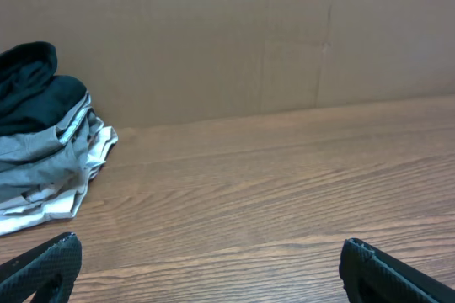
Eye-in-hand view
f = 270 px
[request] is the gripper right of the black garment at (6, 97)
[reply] Yes.
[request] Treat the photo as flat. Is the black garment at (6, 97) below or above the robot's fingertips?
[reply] Above.
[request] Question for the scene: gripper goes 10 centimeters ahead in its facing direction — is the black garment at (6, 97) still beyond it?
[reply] Yes.
